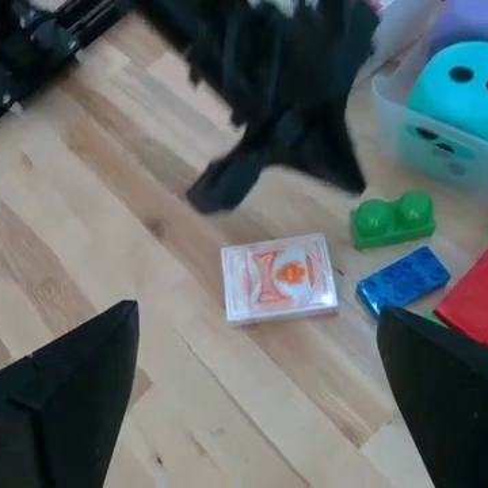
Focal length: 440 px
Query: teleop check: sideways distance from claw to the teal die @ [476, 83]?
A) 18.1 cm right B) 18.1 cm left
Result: A
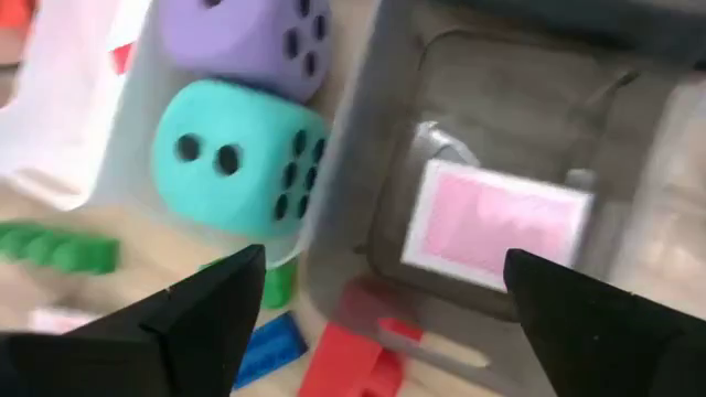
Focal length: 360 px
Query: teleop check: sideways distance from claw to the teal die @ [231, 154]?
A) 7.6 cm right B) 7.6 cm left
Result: B
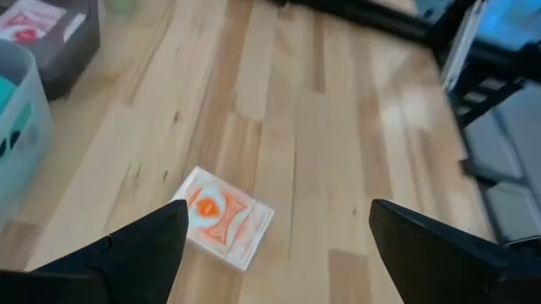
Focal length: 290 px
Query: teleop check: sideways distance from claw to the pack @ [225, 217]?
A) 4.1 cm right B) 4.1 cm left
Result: B
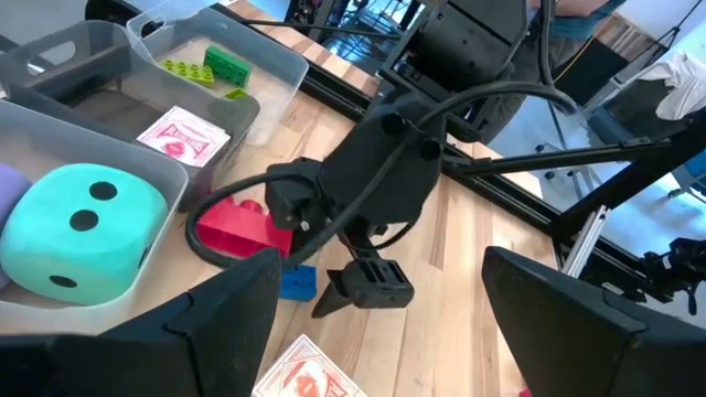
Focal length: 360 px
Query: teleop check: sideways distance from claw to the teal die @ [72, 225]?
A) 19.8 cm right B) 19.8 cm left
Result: B
